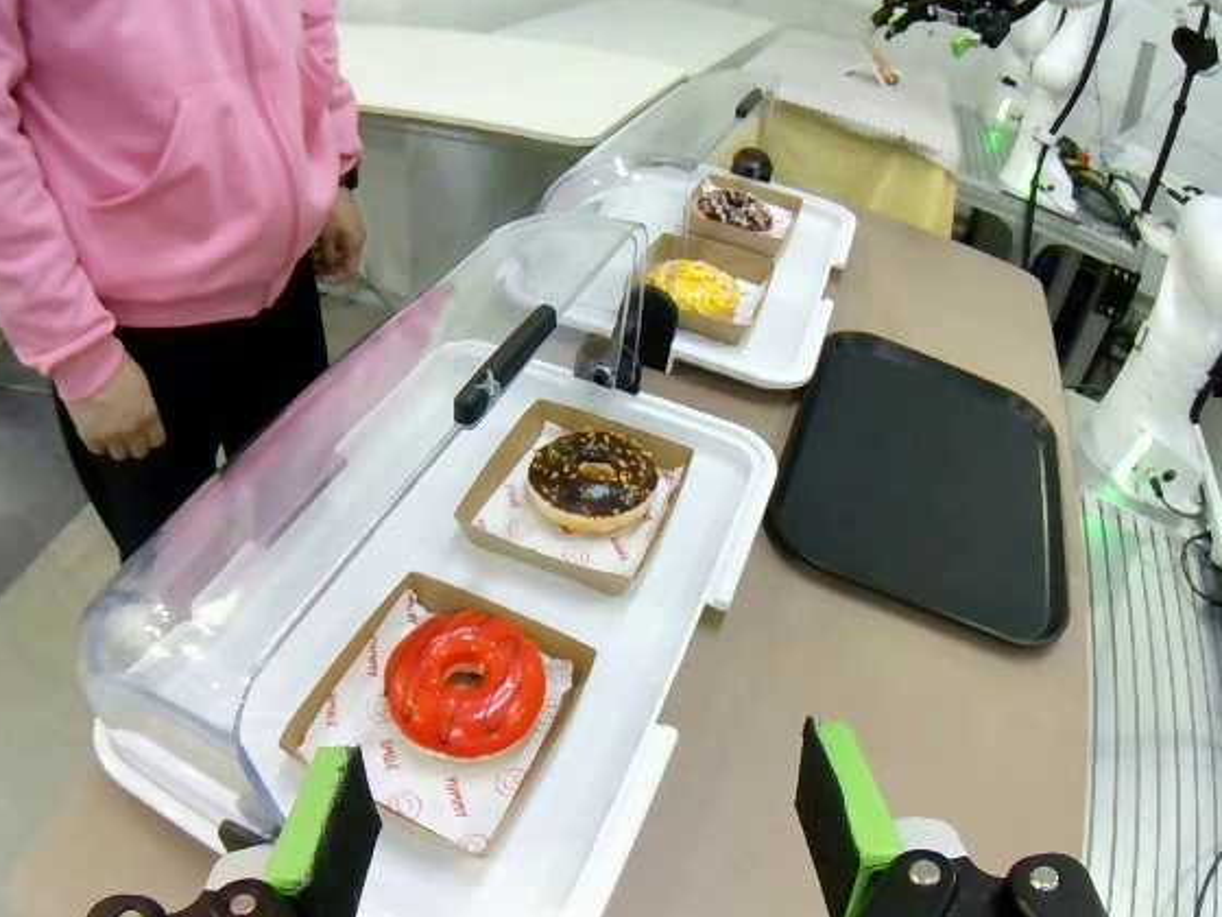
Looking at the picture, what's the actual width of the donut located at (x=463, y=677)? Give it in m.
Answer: Probably around 0.091m.
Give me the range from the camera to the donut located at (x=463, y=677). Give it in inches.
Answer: Close to 17.9in.
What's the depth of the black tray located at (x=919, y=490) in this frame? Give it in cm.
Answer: Around 61.6cm.
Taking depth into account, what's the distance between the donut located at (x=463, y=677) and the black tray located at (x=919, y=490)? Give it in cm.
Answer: Straight line: 42.2cm.
